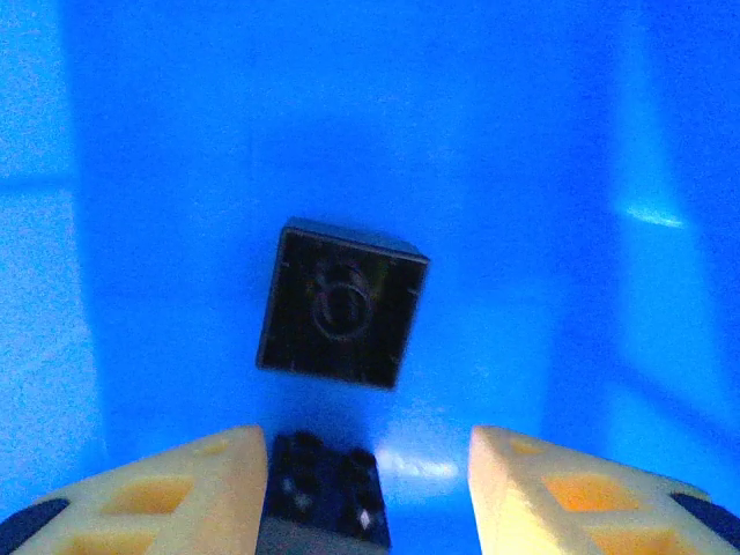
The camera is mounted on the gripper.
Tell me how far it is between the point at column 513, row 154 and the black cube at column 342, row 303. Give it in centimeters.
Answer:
5.8 centimeters
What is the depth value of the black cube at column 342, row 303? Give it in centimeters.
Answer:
10.0 centimeters
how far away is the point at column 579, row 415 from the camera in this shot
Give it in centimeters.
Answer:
13.4 centimeters
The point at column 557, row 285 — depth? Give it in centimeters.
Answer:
12.4 centimeters
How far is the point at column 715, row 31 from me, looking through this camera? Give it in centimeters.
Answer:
11.0 centimeters
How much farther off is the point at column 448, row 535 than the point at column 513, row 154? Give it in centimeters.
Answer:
2.7 centimeters
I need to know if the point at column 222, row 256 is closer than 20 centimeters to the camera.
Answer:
Yes
